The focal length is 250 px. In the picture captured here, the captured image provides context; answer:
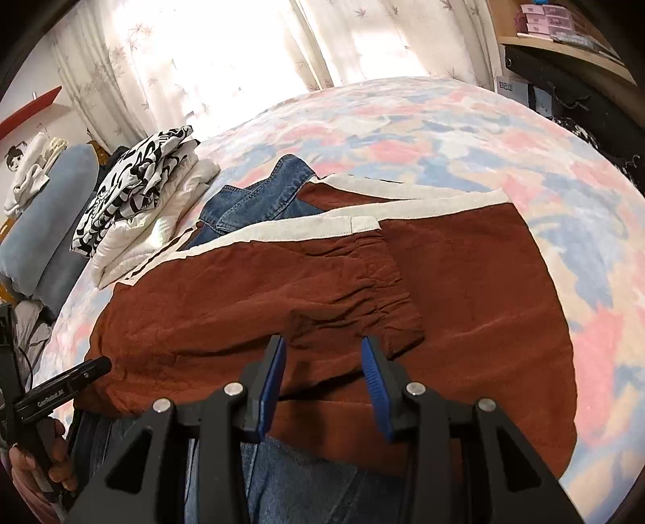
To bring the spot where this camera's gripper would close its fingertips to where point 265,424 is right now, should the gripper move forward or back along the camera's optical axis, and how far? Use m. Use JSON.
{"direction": "back", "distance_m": 0.063}

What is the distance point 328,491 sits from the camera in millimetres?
102

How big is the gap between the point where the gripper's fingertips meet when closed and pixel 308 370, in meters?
0.023

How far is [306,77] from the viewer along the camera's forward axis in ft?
3.023

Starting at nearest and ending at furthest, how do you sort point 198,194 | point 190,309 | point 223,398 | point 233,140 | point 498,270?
point 223,398 → point 498,270 → point 190,309 → point 198,194 → point 233,140

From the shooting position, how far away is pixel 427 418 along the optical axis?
2.37 inches

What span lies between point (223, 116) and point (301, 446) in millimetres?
1453

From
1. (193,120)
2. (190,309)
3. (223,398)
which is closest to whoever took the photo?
(223,398)

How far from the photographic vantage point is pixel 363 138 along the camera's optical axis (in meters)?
0.402

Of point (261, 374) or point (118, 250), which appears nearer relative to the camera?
point (261, 374)

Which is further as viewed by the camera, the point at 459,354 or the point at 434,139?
the point at 434,139

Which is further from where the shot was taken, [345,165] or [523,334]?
[345,165]

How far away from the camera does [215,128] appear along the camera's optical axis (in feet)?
3.665

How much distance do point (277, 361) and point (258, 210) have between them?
25.0cm

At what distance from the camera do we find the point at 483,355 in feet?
0.376

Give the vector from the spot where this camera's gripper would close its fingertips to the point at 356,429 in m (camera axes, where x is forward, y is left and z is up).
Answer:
(-0.018, -0.016, -0.042)

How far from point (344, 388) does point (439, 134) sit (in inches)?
16.37

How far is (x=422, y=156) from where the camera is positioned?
0.306 metres

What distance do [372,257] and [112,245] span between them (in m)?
0.465

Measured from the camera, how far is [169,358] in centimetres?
16.2

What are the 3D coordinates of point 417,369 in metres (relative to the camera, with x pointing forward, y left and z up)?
(0.126, -0.053, -0.052)

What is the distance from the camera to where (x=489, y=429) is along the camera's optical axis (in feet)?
0.171

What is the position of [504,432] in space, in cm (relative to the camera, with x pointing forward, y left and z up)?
(5.0, -5.6, -4.8)

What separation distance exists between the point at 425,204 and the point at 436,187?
0.049 metres

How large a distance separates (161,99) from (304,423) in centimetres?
155.0

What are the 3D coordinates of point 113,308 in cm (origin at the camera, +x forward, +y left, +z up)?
(26.6, 30.9, -4.6)

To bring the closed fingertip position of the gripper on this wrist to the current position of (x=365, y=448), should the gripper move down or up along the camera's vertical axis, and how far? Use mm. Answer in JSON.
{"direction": "down", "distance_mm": 50}
